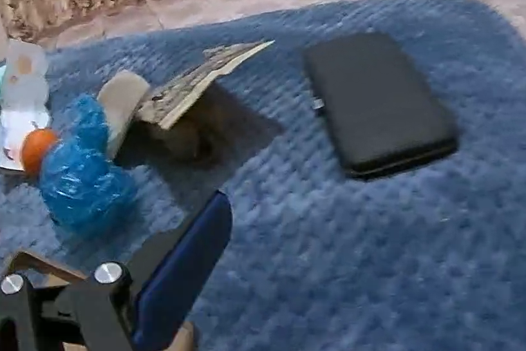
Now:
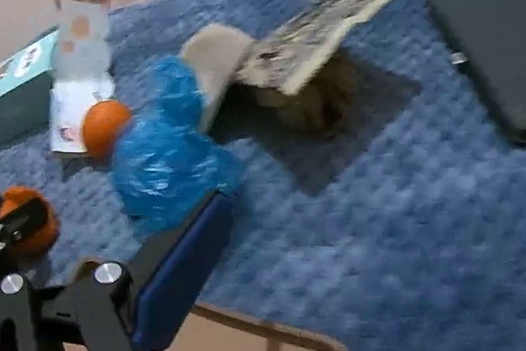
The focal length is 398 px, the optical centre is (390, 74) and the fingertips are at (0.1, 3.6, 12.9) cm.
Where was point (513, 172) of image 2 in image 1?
[341, 198]
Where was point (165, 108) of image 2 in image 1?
[79, 135]
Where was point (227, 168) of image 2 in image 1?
[121, 183]
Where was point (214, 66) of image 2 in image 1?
[121, 104]
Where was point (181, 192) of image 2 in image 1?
[85, 196]
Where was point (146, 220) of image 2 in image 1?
[63, 220]
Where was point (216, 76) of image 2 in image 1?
[122, 113]
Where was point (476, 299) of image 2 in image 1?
[294, 295]
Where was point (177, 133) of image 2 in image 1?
[86, 154]
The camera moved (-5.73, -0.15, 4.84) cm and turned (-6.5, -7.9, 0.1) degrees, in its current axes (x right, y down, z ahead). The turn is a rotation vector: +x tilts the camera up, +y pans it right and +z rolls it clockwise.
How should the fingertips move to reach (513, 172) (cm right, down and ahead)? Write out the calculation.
In image 1: (341, 198)
Lens distortion: too large to triangulate
Depth ≈ 18.6 cm
Right of the camera ≈ 6.1 cm
Down from the camera ≈ 4.8 cm
Offset = (right, down, depth) - fingertips = (6.1, 4.8, 18.6) - (0.1, 3.6, 12.9) = (6.0, 1.2, 5.7) cm
Would closing now pinch that exact spot? no
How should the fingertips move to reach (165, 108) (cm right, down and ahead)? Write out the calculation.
In image 1: (79, 135)
Lens distortion: too large to triangulate
Depth ≈ 17.0 cm
Right of the camera ≈ -11.0 cm
Down from the camera ≈ 1.7 cm
Offset = (right, down, depth) - fingertips = (-11.0, 1.7, 17.0) - (0.1, 3.6, 12.9) = (-11.1, -1.9, 4.1) cm
Would closing now pinch that exact spot? no
